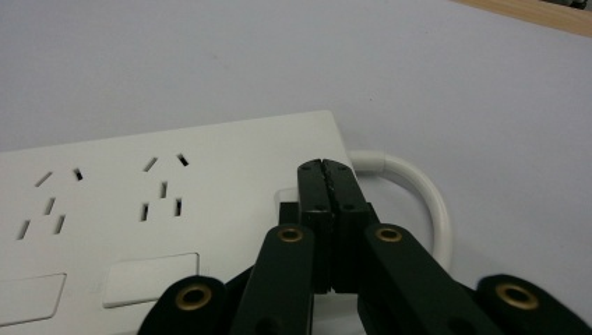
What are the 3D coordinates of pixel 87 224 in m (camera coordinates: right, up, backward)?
(-0.077, -0.021, -0.111)

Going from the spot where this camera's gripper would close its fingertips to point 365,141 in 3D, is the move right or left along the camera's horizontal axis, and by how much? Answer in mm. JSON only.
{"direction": "right", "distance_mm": 29}

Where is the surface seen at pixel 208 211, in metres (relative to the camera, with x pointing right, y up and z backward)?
(-0.032, -0.016, -0.113)

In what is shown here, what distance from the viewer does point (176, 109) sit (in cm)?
18.2

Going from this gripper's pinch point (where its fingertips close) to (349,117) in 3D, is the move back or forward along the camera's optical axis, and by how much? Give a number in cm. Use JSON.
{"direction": "forward", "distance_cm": 6.1}

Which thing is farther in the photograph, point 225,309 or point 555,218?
point 555,218

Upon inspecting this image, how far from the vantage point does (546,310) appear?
0.174 feet

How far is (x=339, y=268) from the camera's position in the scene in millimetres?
78

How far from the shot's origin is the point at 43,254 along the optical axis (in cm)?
10.4

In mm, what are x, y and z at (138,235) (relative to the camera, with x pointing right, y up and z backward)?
(-56, -24, -108)

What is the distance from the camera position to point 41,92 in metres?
0.20

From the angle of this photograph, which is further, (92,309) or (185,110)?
(185,110)

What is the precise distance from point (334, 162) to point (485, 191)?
8.8cm

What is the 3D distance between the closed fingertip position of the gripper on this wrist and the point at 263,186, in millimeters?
22

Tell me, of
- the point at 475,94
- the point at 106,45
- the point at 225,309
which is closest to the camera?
the point at 225,309

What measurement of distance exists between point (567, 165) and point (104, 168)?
0.22 m

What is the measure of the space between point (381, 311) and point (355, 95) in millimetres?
143

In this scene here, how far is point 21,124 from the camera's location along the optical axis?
0.18 m

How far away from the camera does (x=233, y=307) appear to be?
6.1cm

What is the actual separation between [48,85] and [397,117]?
0.740ft

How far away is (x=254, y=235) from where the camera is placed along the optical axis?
0.11m

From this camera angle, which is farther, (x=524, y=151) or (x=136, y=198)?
(x=524, y=151)

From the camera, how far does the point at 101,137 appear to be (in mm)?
170

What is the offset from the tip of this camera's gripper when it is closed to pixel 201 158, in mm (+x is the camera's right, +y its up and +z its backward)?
(-48, 12, -16)

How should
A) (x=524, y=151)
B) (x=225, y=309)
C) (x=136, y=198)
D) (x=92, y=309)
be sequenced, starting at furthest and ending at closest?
(x=524, y=151), (x=136, y=198), (x=92, y=309), (x=225, y=309)

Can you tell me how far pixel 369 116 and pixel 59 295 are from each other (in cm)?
15.8
